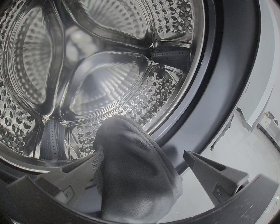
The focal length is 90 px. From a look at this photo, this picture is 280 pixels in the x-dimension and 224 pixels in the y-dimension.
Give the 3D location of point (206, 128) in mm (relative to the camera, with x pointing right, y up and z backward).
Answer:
(87, -23, -93)

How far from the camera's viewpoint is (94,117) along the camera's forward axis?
285 mm

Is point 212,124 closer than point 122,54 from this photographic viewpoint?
Yes

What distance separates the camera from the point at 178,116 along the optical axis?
4.84 inches

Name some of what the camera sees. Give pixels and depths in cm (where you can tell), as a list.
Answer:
- steel drum (99, 82): 25.0 cm
- dark garment (135, 180)

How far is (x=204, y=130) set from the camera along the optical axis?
0.311 ft

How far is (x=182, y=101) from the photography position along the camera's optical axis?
0.401 ft

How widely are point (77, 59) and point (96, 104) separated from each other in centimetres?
15.9

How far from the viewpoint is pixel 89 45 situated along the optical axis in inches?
6.31

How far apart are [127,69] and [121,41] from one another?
10.2 cm

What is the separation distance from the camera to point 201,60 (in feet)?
0.298

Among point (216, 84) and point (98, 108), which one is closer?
point (216, 84)

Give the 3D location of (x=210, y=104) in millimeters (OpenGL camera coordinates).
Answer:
(95, 10, -94)

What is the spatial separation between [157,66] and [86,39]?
0.248m

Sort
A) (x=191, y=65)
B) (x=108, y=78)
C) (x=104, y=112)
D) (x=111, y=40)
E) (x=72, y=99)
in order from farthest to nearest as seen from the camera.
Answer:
(x=104, y=112)
(x=108, y=78)
(x=72, y=99)
(x=111, y=40)
(x=191, y=65)

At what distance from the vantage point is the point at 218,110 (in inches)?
3.35

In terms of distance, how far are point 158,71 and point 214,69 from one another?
0.764ft

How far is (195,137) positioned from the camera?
100 mm
